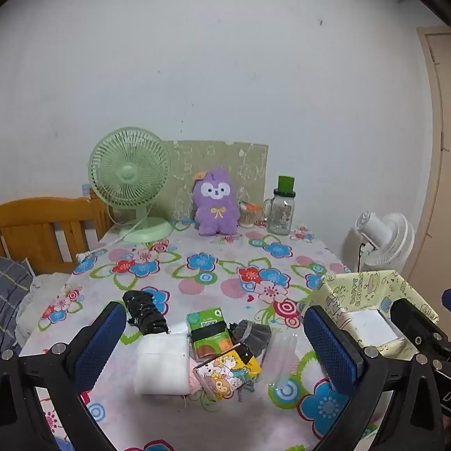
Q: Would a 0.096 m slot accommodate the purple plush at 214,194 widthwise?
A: Nope.
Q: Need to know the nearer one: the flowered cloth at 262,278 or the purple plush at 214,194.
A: That would be the flowered cloth.
